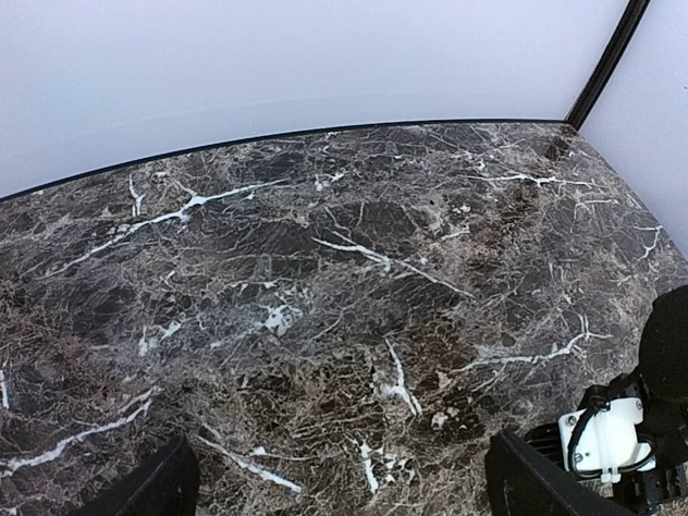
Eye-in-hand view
Question: what is distance of the spot at (173, 289) to the camera
Answer: The spot at (173, 289) sits about 31.0cm away.

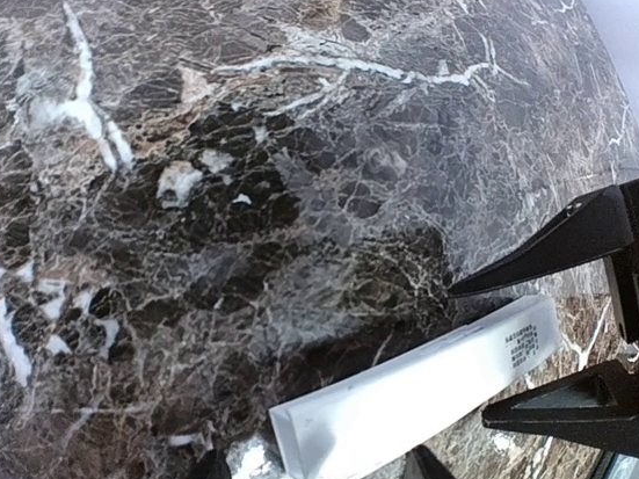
Question: what is distance of the spot at (452, 135) to the camera
Answer: The spot at (452, 135) sits about 19.2cm away.

